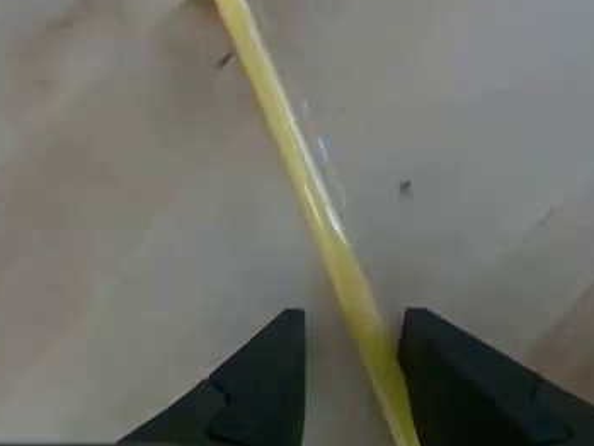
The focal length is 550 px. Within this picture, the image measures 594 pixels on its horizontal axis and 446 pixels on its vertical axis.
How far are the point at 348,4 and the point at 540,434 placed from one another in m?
0.10

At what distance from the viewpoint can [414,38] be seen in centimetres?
11.8

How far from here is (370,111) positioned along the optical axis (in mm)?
117

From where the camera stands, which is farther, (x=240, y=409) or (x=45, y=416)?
(x=45, y=416)

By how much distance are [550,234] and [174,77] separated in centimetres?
8.6

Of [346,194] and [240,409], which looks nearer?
[240,409]

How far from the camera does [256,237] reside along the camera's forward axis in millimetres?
115

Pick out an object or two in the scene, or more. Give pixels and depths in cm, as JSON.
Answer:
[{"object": "yellow utensil", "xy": [303, 186], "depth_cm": 11.6}]

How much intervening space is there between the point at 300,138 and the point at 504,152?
0.139 ft

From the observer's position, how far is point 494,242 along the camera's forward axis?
110 millimetres

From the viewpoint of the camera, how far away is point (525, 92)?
114 millimetres

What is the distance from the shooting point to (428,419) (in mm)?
90

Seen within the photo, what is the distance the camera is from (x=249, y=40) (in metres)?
0.12

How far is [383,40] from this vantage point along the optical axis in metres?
0.12

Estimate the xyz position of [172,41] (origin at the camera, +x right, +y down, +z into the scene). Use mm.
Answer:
(-27, -40, 123)

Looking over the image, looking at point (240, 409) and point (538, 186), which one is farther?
point (538, 186)

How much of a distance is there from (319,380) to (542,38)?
0.278ft

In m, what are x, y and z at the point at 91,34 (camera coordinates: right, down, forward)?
(-0.046, -0.042, 0.125)
